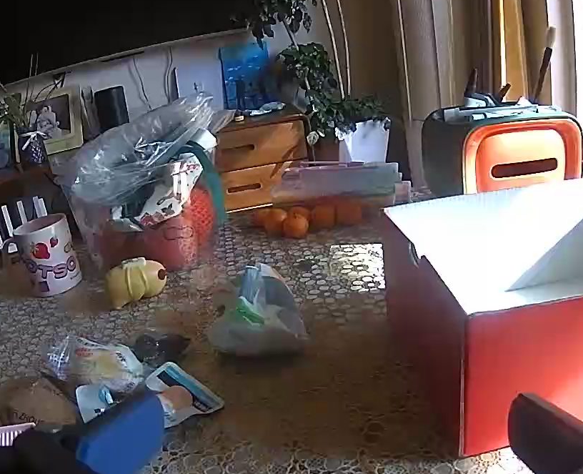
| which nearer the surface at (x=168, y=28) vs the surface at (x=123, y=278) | the surface at (x=123, y=278) |
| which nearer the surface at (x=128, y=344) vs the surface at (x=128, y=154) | the surface at (x=128, y=344) |
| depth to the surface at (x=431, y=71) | 5.9 ft |
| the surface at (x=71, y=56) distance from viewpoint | 6.3 ft |
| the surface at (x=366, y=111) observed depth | 6.3 ft |
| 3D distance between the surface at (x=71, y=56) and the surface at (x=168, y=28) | 1.4 ft |
